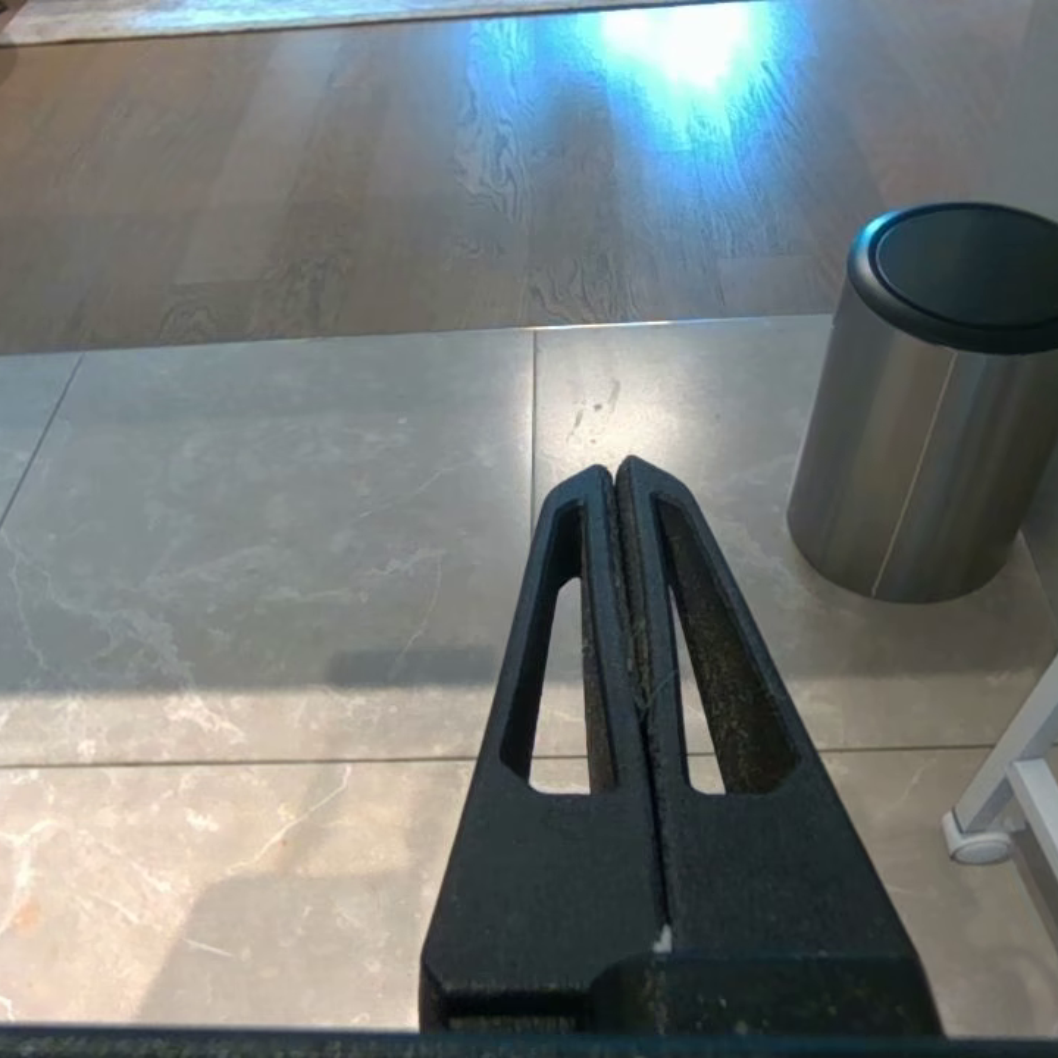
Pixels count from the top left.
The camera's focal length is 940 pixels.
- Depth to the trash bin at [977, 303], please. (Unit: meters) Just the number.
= 0.717
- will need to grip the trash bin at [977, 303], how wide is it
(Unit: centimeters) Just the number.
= 19.7
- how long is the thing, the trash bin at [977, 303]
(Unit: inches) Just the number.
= 14.1
